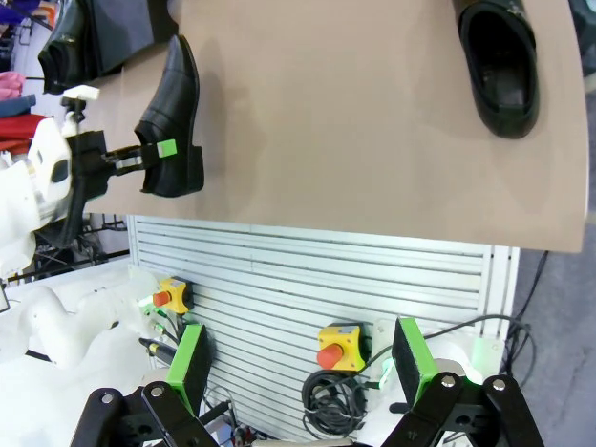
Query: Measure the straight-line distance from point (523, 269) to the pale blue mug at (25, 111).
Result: not in the image
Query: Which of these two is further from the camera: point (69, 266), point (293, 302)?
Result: point (69, 266)
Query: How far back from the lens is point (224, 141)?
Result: about 569 mm
